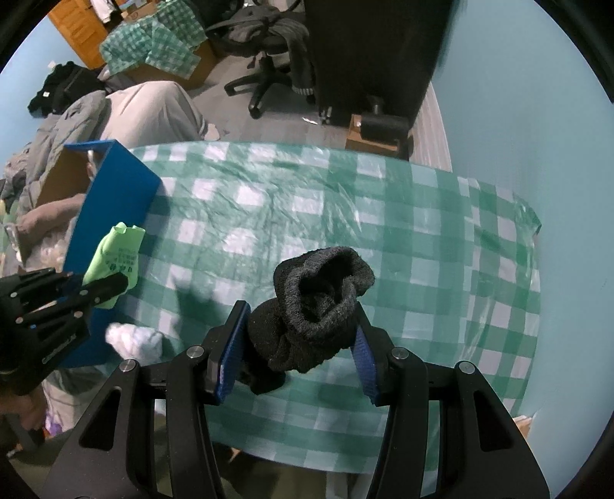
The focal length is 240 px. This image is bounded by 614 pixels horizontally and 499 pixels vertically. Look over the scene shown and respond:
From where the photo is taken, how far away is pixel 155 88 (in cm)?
80.4

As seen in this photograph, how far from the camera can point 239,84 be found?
3.961 ft

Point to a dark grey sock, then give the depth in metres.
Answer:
(315, 303), 0.092 metres

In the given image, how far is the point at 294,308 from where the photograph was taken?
0.08 m

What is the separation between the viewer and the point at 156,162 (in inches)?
12.44

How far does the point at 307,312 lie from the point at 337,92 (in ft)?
3.58

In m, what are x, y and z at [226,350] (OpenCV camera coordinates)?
(-0.026, 0.037, 0.078)

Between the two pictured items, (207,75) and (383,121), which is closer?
(383,121)

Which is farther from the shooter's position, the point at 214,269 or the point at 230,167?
the point at 230,167

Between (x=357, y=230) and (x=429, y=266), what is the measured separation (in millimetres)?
91

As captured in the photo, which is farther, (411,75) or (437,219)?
(411,75)

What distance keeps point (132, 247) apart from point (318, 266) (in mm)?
162

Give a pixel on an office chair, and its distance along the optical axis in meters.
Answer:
(269, 58), 1.026 meters

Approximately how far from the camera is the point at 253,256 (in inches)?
10.20

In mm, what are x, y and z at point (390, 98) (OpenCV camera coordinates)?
(409, -657, 824)

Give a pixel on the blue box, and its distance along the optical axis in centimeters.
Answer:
[115,200], 23.1 centimeters

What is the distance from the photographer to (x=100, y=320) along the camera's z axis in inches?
9.35

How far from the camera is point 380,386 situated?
0.06 m

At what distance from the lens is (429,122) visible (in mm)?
717

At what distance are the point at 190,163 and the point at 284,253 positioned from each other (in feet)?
0.65
